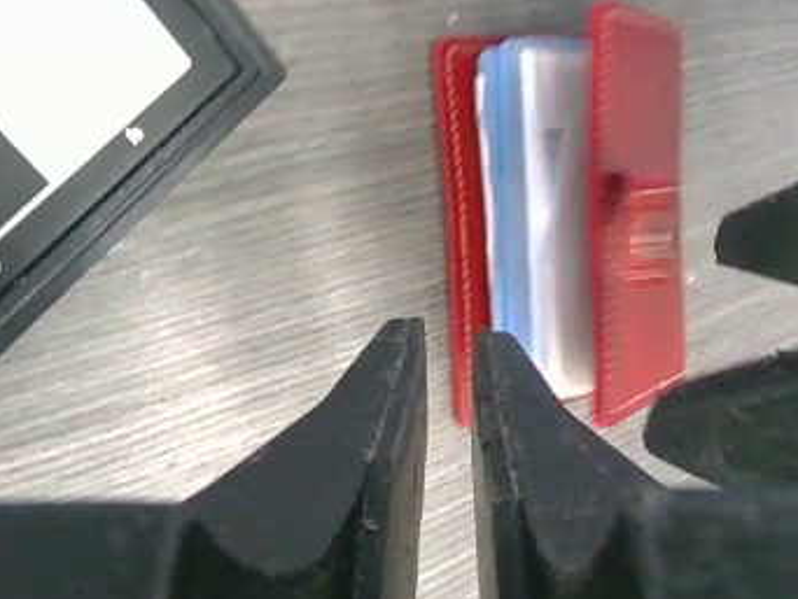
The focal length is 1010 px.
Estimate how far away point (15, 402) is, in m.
0.200
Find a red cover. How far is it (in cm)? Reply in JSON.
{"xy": [638, 40], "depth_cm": 26.2}
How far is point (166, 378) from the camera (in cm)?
22.0
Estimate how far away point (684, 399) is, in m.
0.185
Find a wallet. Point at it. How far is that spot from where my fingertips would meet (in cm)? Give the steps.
Where the fingertips would meet: at (440, 347), depth ≈ 14.9 cm
Wallet: at (554, 103), depth ≈ 24.8 cm
Forward = object depth - fingertip depth = 24.8 - 14.9 = 9.9 cm
Right of the fingertips ≈ 2.6 cm
Down from the fingertips ≈ -4.8 cm
Total distance = √(forward² + right² + down²) = √(9.9² + 2.6² + (-4.8)²) = 11.3 cm
